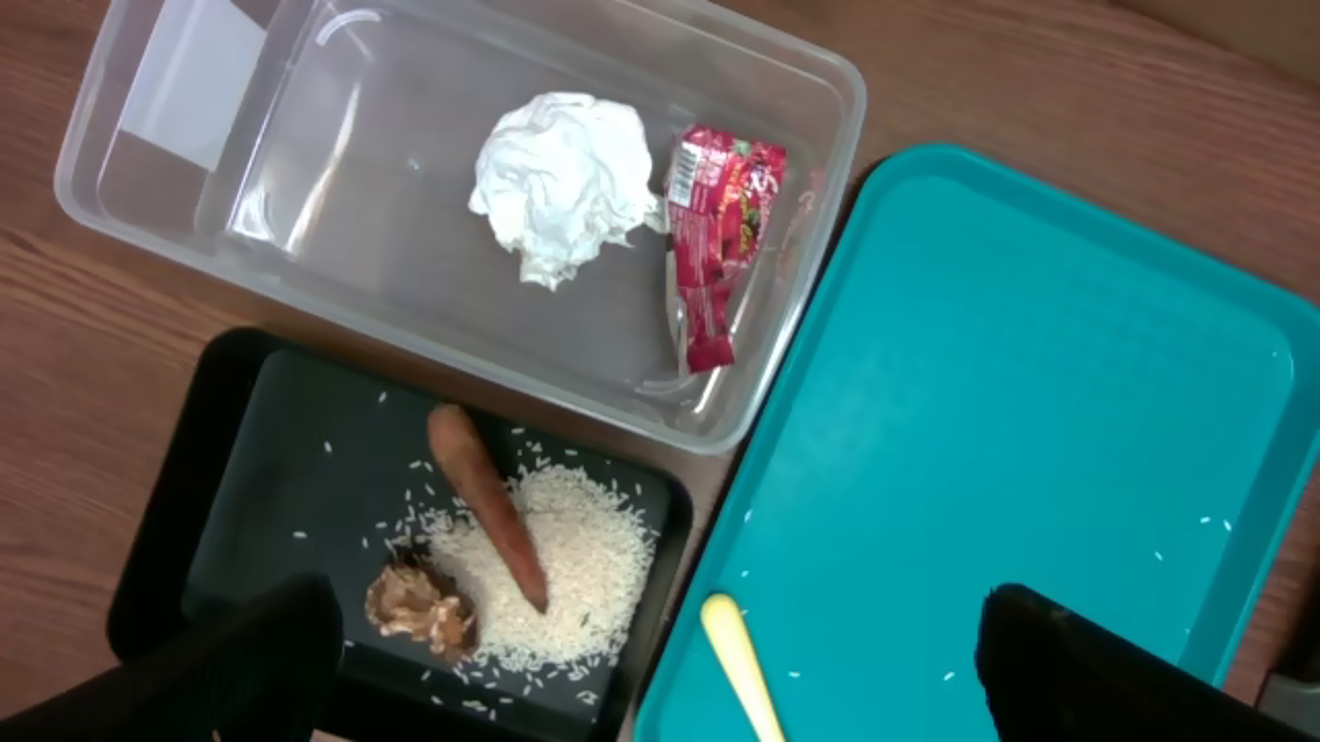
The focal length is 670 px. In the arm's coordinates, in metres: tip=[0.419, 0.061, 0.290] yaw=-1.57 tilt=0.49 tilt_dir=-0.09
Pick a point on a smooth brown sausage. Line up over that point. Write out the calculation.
Smooth brown sausage: at (456, 442)
Where the gripper would land: (636, 446)
Gap right in the image ≈ -0.097 m
Gap up in the image ≈ 0.003 m
Image right, in the arm's axes = (cos(yaw), sin(yaw)) = (cos(-1.57), sin(-1.57)) = (0.001, -1.000)
Image up, in the arm's axes = (-sin(yaw), cos(yaw)) = (1.000, 0.001)
Move = gap right × image right + gap up × image up = -0.097 × (0.001, -1.000) + 0.003 × (1.000, 0.001) = (0.003, 0.097) m
Target = tip + move = (0.419, 0.061) + (0.003, 0.097) = (0.422, 0.158) m
Distance to move = √(0.003² + 0.097²) = 0.097 m
Lined up before the move (within 0.02 m)? 0.097 ≥ 0.02, so no
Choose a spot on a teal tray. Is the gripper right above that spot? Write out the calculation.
Teal tray: at (1038, 425)
Where the gripper would land: (636, 446)
Gap right in the image ≈ 0.239 m
Gap up in the image ≈ 0.015 m
Image right, in the arm's axes = (cos(yaw), sin(yaw)) = (cos(-1.57), sin(-1.57)) = (0.001, -1.000)
Image up, in the arm's axes = (-sin(yaw), cos(yaw)) = (1.000, 0.001)
Move = gap right × image right + gap up × image up = 0.239 × (0.001, -1.000) + 0.015 × (1.000, 0.001) = (0.015, -0.239) m
Target = tip + move = (0.419, 0.061) + (0.015, -0.239) = (0.434, -0.178) m
Distance to move = √(0.015² + (-0.239)²) = 0.239 m
Lined up (within 0.02 m)? 0.239 ≥ 0.02, so no
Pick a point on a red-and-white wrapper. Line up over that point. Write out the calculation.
Red-and-white wrapper: at (727, 172)
Where the gripper would land: (636, 446)
Gap right in the image ≈ 0.047 m
Gap up in the image ≈ 0.152 m
Image right, in the arm's axes = (cos(yaw), sin(yaw)) = (cos(-1.57), sin(-1.57)) = (0.001, -1.000)
Image up, in the arm's axes = (-sin(yaw), cos(yaw)) = (1.000, 0.001)
Move = gap right × image right + gap up × image up = 0.047 × (0.001, -1.000) + 0.152 × (1.000, 0.001) = (0.152, -0.047) m
Target = tip + move = (0.419, 0.061) + (0.152, -0.047) = (0.571, 0.014) m
Distance to move = √(0.152² + (-0.047)²) = 0.159 m
Lined up before the move (within 0.02 m)? 0.159 ≥ 0.02, so no
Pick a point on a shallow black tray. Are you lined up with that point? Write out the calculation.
Shallow black tray: at (254, 485)
Where the gripper would land: (636, 446)
Gap right in the image ≈ -0.219 m
Gap up in the image ≈ -0.025 m
Image right, in the arm's axes = (cos(yaw), sin(yaw)) = (cos(-1.57), sin(-1.57)) = (0.001, -1.000)
Image up, in the arm's axes = (-sin(yaw), cos(yaw)) = (1.000, 0.001)
Move = gap right × image right + gap up × image up = -0.219 × (0.001, -1.000) + (-0.025) × (1.000, 0.001) = (-0.025, 0.219) m
Target = tip + move = (0.419, 0.061) + (-0.025, 0.219) = (0.394, 0.280) m
Distance to move = √((-0.025)² + 0.219²) = 0.220 m
Lined up (within 0.02 m)? 0.220 ≥ 0.02, so no
